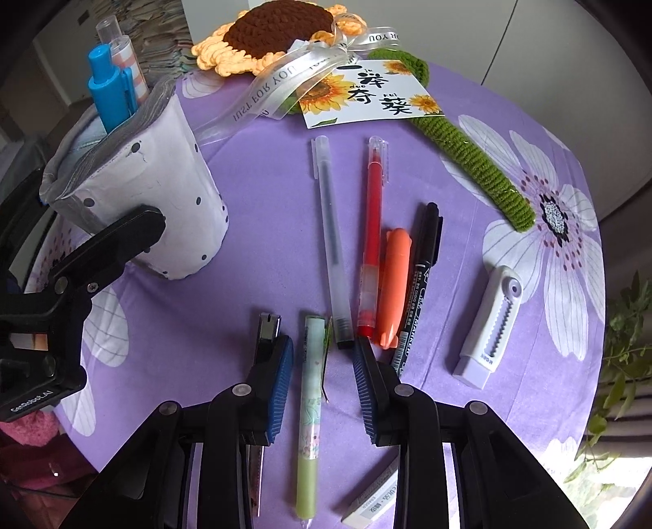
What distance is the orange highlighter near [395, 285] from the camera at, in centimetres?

About 13 centimetres.

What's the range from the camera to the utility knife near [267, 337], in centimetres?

Maybe 12 centimetres.

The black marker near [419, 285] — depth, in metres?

It's roughly 0.13 metres from the lens.

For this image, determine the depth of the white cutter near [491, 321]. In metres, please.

Maybe 0.12 metres.

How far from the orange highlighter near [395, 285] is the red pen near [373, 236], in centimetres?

That's roughly 3 centimetres.

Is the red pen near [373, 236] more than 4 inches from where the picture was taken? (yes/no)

yes

